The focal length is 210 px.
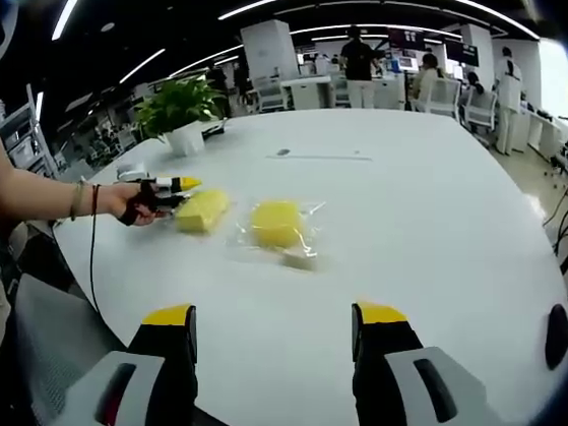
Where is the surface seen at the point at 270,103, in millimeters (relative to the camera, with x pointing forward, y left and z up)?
(3110, 195, 1751)

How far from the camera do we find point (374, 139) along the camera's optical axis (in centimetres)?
59.5

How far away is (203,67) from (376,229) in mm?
6133

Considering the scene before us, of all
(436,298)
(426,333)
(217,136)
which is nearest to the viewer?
(426,333)

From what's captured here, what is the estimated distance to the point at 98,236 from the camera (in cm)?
46.0

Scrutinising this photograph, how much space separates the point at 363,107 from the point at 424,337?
2.922m

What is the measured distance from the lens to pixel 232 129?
1.007 metres

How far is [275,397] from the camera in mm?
156

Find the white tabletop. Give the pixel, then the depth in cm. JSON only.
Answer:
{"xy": [425, 227], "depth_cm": 29.4}

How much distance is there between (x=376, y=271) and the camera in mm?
256

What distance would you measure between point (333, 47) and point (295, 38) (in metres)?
1.119

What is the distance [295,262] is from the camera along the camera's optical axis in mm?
297

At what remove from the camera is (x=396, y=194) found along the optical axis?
371mm

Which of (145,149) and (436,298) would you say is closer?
(436,298)

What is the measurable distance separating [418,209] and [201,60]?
6.197m

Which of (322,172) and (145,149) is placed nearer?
(322,172)

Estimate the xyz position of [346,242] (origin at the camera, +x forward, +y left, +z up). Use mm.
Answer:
(308, -94, -44)

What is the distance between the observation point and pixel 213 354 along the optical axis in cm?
20.2
